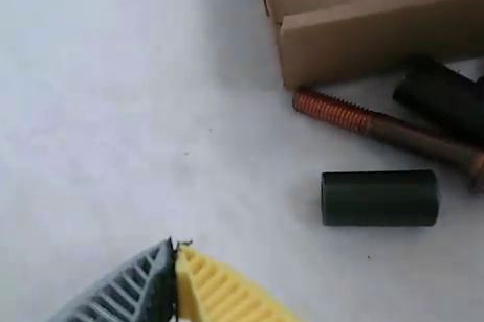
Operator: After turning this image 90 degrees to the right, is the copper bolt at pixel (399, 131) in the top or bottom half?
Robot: Bottom.
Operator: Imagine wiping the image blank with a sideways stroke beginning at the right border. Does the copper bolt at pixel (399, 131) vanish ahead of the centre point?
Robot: Yes.
